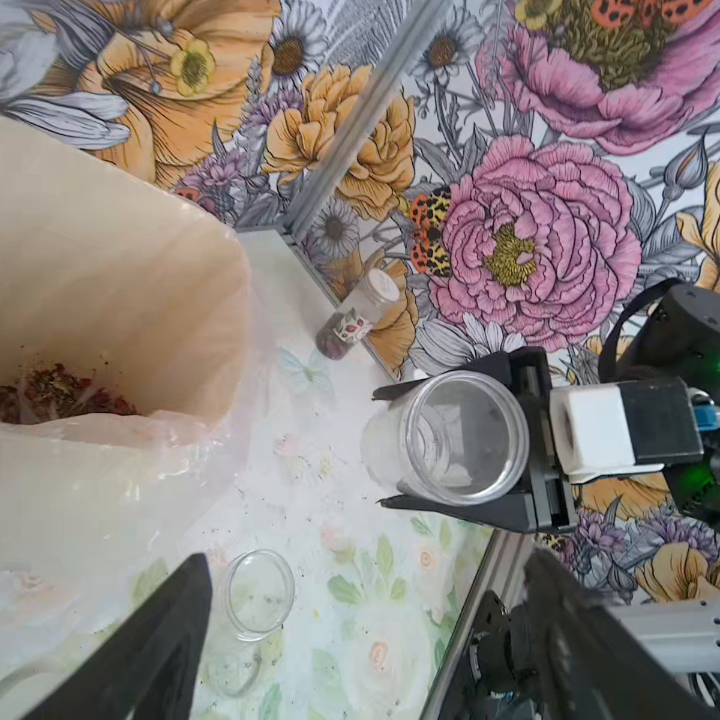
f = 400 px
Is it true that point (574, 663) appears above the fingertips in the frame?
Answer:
no
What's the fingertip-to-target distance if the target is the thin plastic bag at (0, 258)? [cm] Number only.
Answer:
37.1
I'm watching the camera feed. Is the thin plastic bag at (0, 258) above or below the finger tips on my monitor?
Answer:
above
